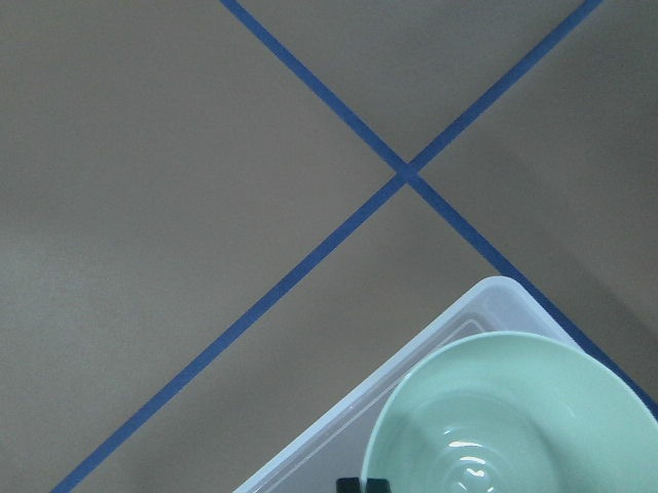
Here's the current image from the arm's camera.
Input: Which object, pixel (203, 91) or pixel (501, 288), has more distance to the camera?
Output: pixel (203, 91)
Input: How far apart are pixel (246, 296) and pixel (652, 50) in real space, point to point, in inches? Number only.
Output: 13.5
Input: Along the viewing direction, how far away is pixel (35, 462), in inches? Number only.
Output: 14.1
